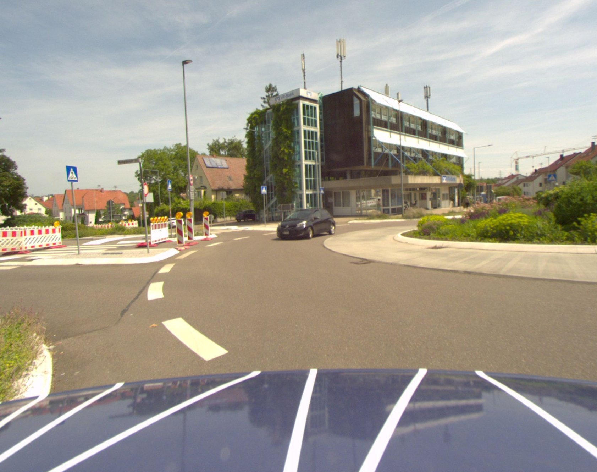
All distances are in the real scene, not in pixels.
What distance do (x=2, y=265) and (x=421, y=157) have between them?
3604cm

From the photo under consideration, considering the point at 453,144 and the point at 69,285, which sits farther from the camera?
the point at 453,144

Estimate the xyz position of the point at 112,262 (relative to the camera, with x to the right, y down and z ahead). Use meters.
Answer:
(-5.89, 0.80, 10.75)

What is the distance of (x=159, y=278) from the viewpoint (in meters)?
8.45

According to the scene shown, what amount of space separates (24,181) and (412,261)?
4059 cm

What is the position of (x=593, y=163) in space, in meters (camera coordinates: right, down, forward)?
(55.22, -13.53, 56.40)

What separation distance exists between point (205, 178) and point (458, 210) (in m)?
41.9

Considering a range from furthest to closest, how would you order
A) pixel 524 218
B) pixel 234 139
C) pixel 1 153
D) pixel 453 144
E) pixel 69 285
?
pixel 234 139, pixel 453 144, pixel 1 153, pixel 524 218, pixel 69 285

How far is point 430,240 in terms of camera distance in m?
11.4

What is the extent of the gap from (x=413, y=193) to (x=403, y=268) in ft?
102

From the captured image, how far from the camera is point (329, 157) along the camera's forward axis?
35.6 metres

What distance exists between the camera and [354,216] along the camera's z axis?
32.9 metres

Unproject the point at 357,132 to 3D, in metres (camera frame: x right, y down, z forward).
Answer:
(6.27, -10.88, 32.76)

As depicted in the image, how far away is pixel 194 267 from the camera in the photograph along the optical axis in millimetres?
9686

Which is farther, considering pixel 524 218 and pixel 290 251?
pixel 290 251

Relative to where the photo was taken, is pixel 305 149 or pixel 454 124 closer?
pixel 305 149

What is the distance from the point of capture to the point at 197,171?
5977 cm

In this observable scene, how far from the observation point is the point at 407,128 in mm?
38572

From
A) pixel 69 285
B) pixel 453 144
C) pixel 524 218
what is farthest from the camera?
pixel 453 144

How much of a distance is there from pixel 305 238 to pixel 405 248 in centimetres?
539

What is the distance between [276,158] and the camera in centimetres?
3495

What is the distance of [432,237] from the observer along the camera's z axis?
37.2 feet

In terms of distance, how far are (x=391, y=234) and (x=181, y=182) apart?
52912 millimetres
